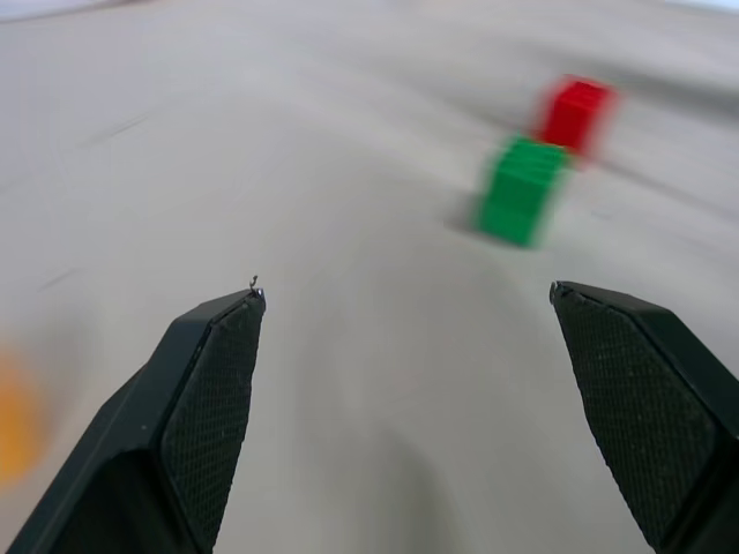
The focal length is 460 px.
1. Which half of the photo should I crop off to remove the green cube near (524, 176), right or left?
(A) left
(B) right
B
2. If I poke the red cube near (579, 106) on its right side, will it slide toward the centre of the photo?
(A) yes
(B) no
A
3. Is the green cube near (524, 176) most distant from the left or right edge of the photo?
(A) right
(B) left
B
